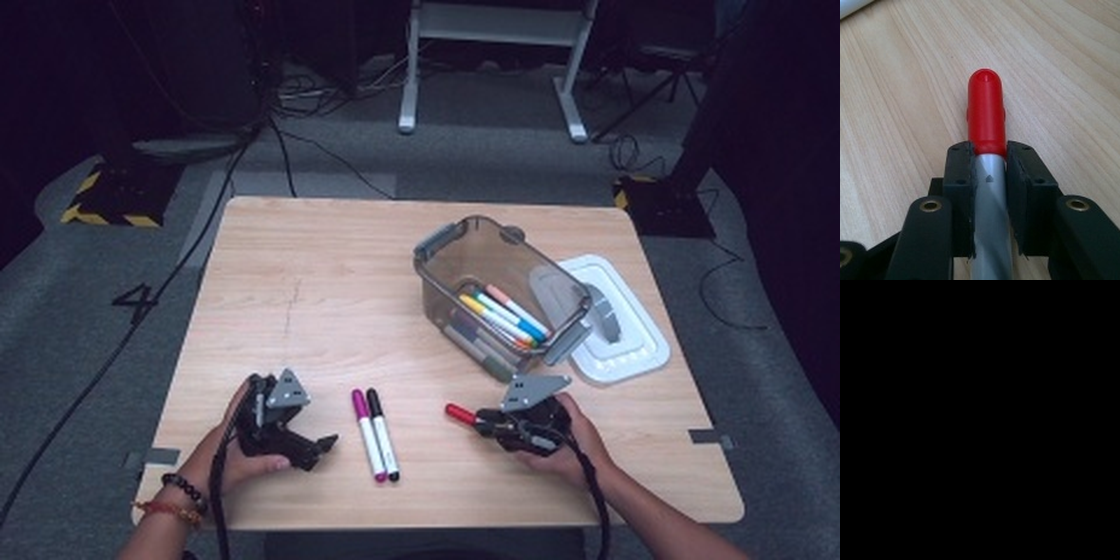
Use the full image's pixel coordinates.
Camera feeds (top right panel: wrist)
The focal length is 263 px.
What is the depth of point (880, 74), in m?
0.141
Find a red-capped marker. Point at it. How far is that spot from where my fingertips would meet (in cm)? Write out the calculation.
Where the fingertips would meet: at (988, 160), depth ≈ 11.2 cm
Red-capped marker: at (986, 111), depth ≈ 9.9 cm
Ahead = object depth - fingertip depth = 9.9 - 11.2 = -1.3 cm
Right of the fingertips ≈ -0.2 cm
Down from the fingertips ≈ -1.9 cm
Straight-line distance = sqrt(ahead^2 + right^2 + down^2) = sqrt((-1.3)^2 + (-0.2)^2 + (-1.9)^2) = 2.3 cm
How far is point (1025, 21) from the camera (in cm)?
16.1
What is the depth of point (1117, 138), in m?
0.126
